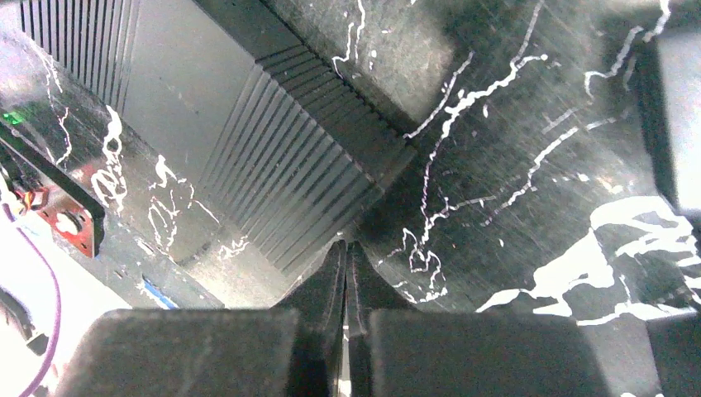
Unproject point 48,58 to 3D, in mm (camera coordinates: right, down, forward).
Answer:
(-156, -74, 182)

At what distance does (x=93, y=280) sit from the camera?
0.332 metres

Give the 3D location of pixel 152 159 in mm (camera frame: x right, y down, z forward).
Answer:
(-105, -23, 188)

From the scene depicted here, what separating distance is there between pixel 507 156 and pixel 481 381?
89 millimetres

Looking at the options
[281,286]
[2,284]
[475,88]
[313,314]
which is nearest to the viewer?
[313,314]

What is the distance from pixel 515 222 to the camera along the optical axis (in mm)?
117

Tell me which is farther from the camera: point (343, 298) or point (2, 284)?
point (2, 284)

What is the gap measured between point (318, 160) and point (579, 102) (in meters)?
0.071

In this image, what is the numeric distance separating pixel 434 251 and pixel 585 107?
0.228ft

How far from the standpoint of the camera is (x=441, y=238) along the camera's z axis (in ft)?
0.437

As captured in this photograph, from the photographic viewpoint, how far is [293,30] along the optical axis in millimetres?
116

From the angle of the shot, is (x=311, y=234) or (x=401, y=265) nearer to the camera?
(x=311, y=234)

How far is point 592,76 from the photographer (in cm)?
8.7

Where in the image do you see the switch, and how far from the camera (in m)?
(207, 107), 0.113 m

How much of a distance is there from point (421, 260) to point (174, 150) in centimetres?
10.3

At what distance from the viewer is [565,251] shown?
11.4cm

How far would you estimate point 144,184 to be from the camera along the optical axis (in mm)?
205

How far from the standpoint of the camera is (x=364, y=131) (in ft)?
0.352
